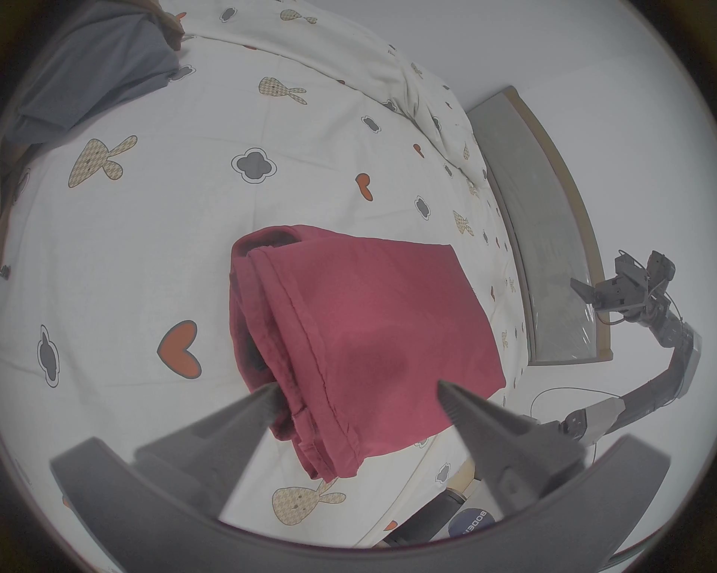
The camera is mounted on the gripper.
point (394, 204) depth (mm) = 284
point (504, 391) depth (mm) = 451
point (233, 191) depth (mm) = 153
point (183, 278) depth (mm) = 120
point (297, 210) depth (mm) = 189
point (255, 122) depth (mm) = 174
